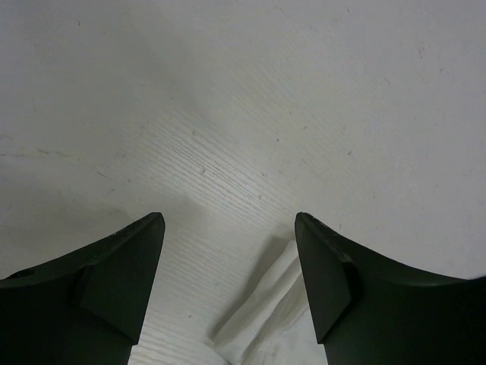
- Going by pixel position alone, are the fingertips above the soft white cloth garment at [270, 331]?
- Yes
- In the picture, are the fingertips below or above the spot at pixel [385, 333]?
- Above
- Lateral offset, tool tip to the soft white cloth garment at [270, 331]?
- Right by 29 millimeters
